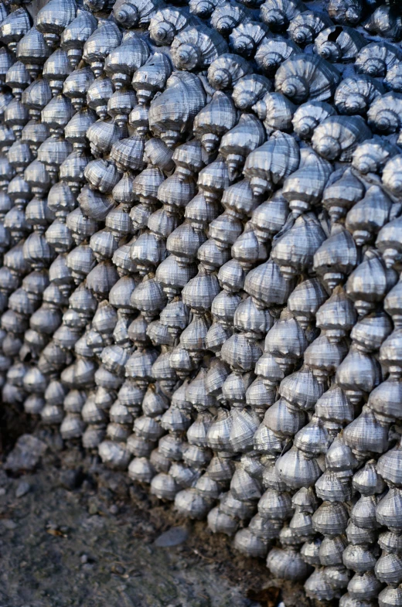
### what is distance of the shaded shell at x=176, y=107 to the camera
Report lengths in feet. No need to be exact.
4 feet

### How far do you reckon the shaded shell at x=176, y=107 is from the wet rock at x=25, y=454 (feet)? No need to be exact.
2 feet

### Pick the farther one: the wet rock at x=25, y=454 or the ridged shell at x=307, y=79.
The wet rock

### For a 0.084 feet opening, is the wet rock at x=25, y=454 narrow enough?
No

